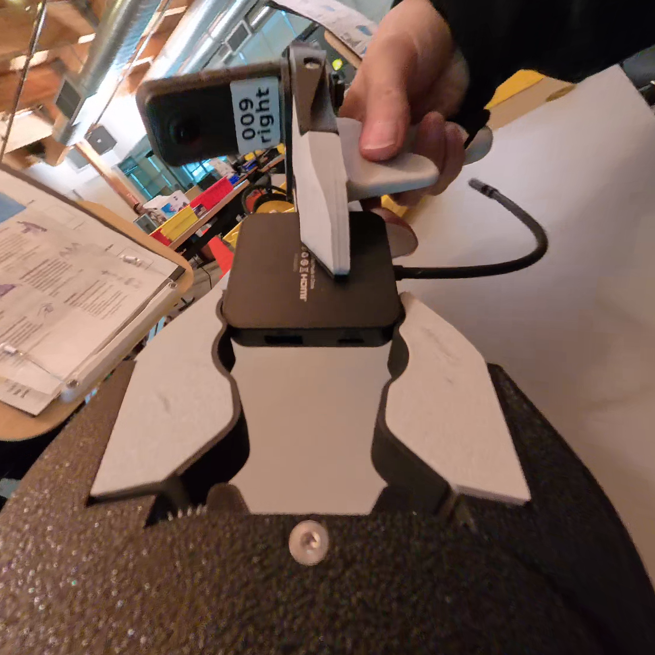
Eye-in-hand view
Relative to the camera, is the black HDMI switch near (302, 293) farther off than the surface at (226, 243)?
No
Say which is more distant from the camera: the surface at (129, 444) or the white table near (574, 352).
The white table near (574, 352)
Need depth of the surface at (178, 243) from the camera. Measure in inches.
72.6 in
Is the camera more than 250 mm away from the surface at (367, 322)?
No
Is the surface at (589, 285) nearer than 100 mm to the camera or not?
No
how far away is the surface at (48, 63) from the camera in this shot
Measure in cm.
442.9 cm
